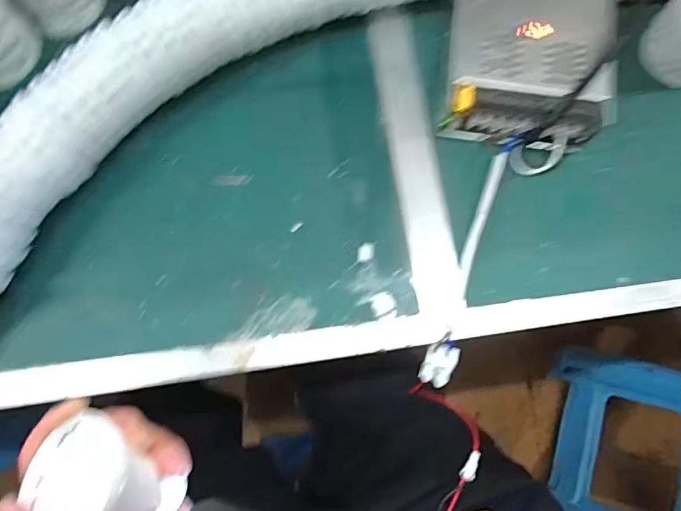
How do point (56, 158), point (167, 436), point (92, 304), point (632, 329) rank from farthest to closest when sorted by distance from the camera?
point (632, 329) → point (92, 304) → point (56, 158) → point (167, 436)

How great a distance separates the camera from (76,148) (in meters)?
0.33

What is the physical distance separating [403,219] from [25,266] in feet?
0.94

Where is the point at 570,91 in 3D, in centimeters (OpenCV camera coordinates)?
(16.3, -11.7, 34.2)

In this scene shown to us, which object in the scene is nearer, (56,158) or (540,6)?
(56,158)

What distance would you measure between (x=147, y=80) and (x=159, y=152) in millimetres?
57

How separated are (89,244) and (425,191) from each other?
0.26 meters

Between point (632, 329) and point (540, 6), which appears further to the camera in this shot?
point (632, 329)

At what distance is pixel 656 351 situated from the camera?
0.99 m

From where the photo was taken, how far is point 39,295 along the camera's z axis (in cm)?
35.2

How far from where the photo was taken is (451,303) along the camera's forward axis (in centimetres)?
35.8

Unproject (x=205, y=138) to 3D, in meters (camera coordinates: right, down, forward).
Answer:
(-0.110, -0.096, 0.386)

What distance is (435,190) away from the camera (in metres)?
0.38

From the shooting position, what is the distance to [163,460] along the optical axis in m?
0.28

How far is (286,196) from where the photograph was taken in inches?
14.81

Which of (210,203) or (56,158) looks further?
(210,203)

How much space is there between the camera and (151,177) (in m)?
0.38

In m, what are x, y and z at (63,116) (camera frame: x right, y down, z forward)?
(-0.189, -0.094, 0.320)

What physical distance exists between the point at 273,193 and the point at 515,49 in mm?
208

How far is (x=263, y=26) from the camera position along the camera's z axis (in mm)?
362

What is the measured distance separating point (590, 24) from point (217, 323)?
361mm

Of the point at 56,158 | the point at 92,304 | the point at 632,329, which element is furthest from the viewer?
the point at 632,329

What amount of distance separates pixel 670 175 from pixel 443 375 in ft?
0.80
